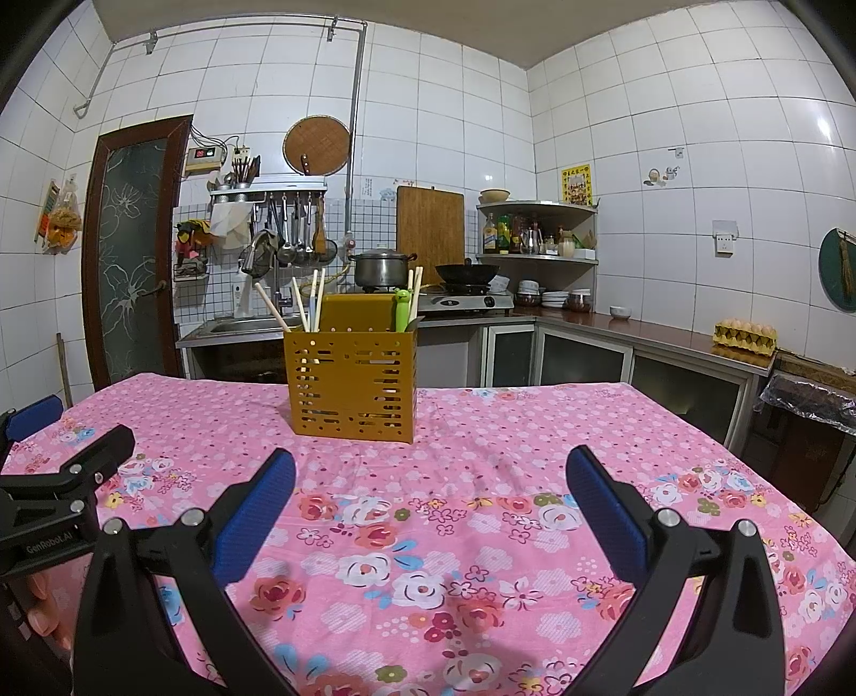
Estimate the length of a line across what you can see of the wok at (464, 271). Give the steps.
Physical size ≈ 29.4 cm
Opposite edges: (437, 271), (497, 271)
Size in pixels = 497 − 437 = 60 px
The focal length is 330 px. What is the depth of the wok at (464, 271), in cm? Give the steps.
Depth = focal length × physical size ÷ size in pixels = 330 × 29.4 ÷ 60 = 161.7 cm
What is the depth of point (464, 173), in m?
1.825
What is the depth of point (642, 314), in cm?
151.3
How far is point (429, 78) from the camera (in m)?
1.571
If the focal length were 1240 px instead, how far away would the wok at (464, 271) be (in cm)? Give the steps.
Depth = focal length × physical size ÷ size in pixels = 1240 × 29.4 ÷ 60 = 607.6 cm
